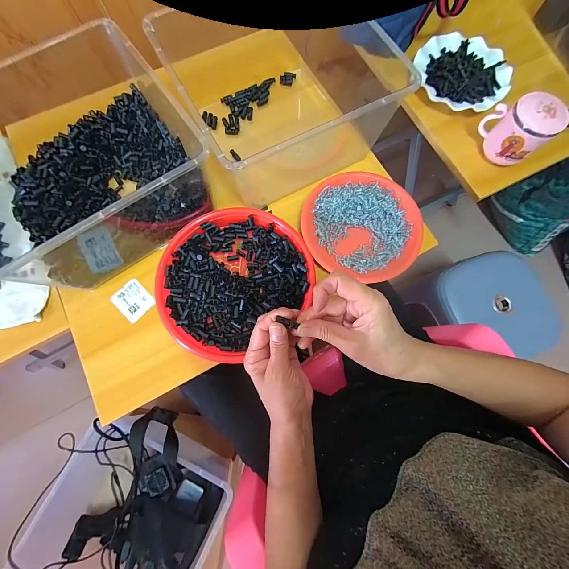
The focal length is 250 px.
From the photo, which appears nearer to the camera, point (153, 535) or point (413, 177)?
point (153, 535)

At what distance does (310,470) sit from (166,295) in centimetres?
30.5

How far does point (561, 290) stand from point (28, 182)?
5.122 feet

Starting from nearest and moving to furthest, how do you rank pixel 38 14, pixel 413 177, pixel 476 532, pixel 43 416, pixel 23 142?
pixel 476 532 < pixel 23 142 < pixel 38 14 < pixel 413 177 < pixel 43 416

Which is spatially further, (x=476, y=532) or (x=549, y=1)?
(x=549, y=1)

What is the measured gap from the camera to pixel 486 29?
1.901 feet

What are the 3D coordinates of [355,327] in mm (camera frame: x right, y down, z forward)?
(70, 42, 250)

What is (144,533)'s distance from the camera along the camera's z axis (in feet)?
1.681

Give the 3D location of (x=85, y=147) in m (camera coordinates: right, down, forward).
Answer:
(-0.341, -0.235, 0.435)

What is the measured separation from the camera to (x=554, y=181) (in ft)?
2.379

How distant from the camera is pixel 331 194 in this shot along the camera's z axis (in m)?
0.431

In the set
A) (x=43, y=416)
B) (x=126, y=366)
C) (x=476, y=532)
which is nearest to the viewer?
(x=476, y=532)

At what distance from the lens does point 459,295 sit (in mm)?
815

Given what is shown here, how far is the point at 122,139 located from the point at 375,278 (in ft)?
1.624

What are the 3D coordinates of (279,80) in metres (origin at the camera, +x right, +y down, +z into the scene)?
(-0.010, -0.410, 0.511)

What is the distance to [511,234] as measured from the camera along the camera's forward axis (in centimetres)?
93.2

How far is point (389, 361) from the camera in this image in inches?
9.40

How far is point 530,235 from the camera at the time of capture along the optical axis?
878 millimetres

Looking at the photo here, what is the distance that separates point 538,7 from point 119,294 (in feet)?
3.263

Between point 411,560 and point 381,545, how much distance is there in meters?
0.027

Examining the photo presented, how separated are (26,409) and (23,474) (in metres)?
0.231

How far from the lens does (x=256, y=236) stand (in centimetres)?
43.0

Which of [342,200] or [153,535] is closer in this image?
[342,200]
